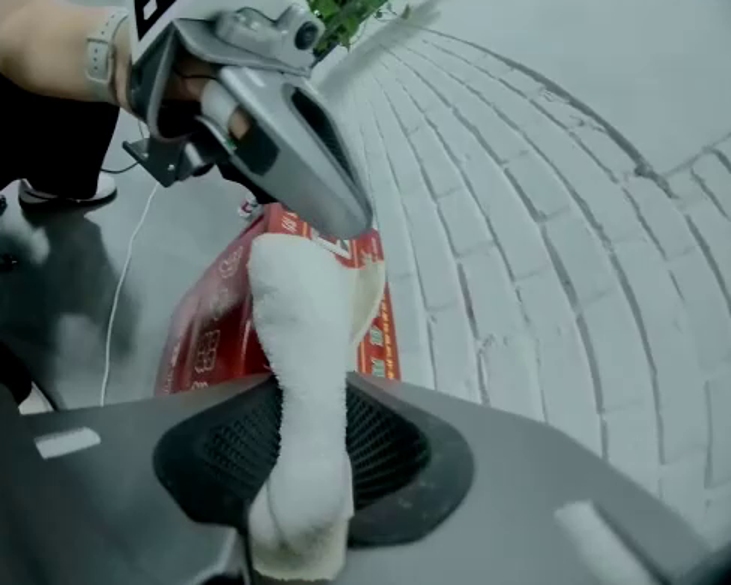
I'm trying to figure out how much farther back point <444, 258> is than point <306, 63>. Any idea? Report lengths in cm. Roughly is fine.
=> 25
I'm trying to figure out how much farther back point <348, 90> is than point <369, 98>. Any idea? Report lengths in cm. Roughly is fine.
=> 17
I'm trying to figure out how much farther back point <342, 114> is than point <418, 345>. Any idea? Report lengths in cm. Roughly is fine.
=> 47
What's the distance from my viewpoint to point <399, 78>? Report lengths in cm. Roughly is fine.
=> 61
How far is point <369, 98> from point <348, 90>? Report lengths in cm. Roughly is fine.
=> 32
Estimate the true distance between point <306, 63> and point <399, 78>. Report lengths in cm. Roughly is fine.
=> 81
